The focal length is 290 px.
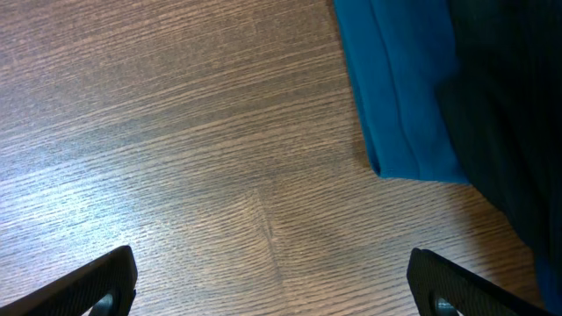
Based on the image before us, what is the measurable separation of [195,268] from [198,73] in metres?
0.114

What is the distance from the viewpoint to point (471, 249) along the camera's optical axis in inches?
6.38

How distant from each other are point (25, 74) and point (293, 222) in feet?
0.600

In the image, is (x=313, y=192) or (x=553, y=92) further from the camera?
(x=313, y=192)

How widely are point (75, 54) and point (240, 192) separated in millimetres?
129

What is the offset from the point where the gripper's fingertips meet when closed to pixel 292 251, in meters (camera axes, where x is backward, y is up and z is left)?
(-0.069, -0.020, -0.009)

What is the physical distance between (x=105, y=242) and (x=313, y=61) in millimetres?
162

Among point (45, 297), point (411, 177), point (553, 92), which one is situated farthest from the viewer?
point (411, 177)

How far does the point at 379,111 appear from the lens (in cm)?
15.5

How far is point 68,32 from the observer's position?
0.169 metres

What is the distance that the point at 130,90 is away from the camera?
16.8 centimetres

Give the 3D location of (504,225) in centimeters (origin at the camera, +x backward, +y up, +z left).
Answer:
(-16.2, -3.9, -13.0)

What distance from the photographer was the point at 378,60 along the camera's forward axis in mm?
157

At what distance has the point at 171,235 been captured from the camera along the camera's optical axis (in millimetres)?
166

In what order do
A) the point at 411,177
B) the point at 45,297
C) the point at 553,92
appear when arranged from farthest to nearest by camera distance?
the point at 411,177 > the point at 553,92 > the point at 45,297

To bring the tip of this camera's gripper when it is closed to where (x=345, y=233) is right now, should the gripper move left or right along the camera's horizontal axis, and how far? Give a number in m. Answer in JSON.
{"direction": "right", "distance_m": 0.039}

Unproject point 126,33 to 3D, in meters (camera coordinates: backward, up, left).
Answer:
(-0.169, 0.074, 0.091)

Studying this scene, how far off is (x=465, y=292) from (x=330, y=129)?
11.0 centimetres

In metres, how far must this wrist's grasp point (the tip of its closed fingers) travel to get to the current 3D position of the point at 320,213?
0.074

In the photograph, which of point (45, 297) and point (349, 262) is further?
point (349, 262)

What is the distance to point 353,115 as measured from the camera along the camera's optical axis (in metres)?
0.166

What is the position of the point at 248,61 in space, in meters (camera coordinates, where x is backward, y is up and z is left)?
(-0.167, 0.056, 0.017)

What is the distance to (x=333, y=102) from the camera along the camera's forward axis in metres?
0.166

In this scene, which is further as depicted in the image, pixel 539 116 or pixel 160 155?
pixel 160 155

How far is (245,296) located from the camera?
0.164 metres

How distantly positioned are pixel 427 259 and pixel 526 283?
129 mm

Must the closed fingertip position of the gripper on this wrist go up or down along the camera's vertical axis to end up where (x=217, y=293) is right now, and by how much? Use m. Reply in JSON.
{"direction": "down", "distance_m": 0.044}
